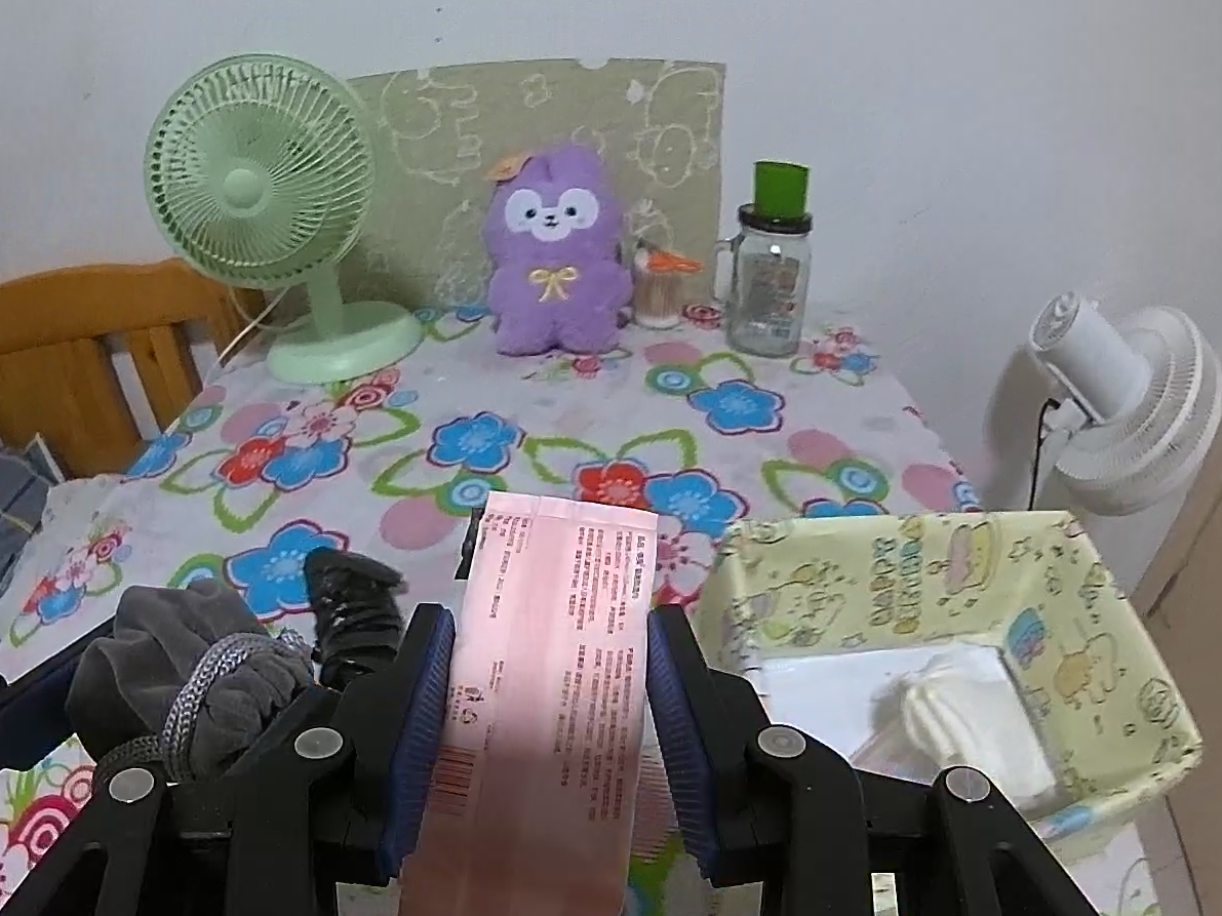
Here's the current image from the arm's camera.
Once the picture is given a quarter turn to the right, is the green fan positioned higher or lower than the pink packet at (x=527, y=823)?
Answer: Higher.
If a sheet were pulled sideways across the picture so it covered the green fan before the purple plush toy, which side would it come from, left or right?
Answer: Left.
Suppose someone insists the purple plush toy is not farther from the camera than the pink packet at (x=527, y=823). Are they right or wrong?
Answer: Wrong.
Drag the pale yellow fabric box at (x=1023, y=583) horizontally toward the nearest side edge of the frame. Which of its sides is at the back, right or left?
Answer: Left.
